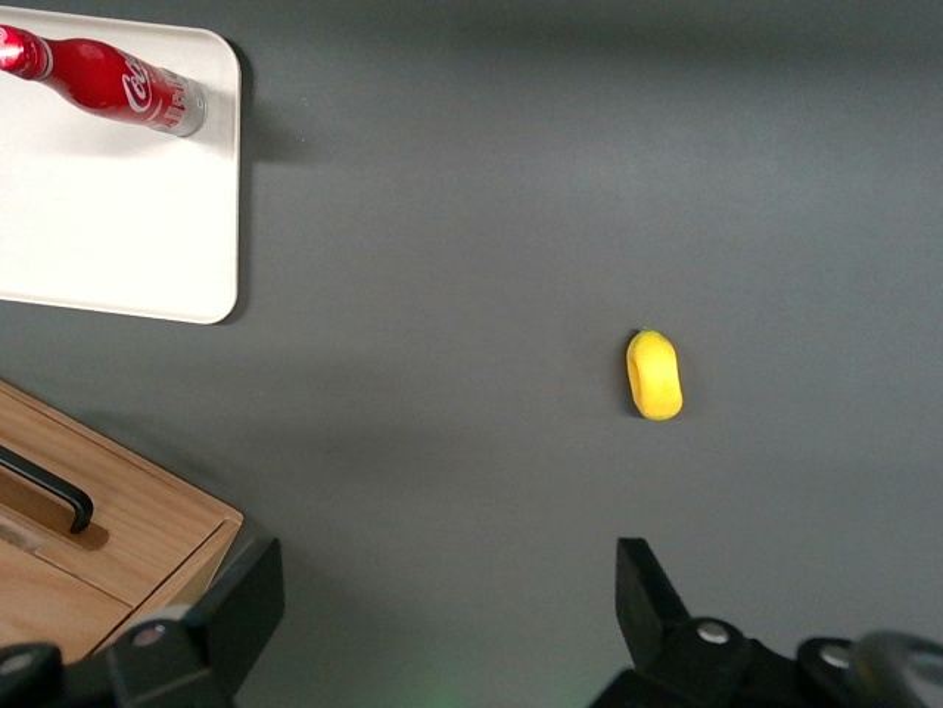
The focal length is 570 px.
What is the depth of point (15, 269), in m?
0.564
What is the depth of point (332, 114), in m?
0.520
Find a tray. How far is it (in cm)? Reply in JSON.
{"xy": [118, 221], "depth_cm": 54.9}
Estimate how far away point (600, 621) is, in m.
0.628
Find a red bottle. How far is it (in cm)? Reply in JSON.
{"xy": [112, 83], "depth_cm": 40.8}
